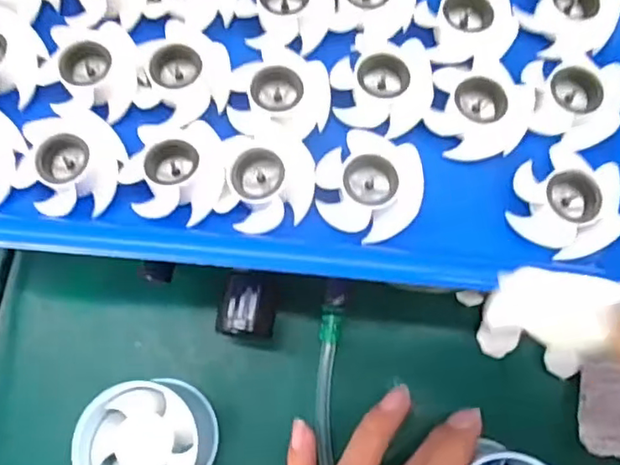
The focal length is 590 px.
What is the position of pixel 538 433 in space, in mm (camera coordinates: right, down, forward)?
(111, 98, 292)

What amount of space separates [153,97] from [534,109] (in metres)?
0.163

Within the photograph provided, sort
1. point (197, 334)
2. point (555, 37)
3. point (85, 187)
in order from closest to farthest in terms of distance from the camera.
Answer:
point (85, 187)
point (555, 37)
point (197, 334)

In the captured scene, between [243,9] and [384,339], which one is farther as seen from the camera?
[384,339]

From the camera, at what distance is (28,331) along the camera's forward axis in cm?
30.7

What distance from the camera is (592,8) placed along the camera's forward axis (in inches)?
10.58

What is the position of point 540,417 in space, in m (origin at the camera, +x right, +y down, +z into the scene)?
(0.112, 0.090, 0.292)

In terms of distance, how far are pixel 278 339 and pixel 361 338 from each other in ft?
0.143

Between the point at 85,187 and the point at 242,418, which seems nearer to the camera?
the point at 85,187

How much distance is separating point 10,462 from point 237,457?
0.111 metres

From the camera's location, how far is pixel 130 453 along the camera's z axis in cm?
25.2

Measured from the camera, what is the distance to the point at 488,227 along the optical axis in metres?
0.253

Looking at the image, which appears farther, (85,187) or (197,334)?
(197,334)

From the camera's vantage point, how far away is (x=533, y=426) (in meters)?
0.293

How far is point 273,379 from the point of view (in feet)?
1.003

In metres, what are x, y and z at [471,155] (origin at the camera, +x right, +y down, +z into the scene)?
(0.070, -0.033, 0.258)

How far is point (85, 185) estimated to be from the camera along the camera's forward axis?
0.248 m

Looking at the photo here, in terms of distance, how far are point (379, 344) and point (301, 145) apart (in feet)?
0.374

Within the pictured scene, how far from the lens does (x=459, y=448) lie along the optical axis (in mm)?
245

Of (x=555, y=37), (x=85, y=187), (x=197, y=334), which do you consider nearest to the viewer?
(x=85, y=187)

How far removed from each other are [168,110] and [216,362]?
126 mm

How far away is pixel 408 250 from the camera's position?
0.819 ft

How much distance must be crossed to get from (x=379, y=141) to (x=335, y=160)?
20 mm
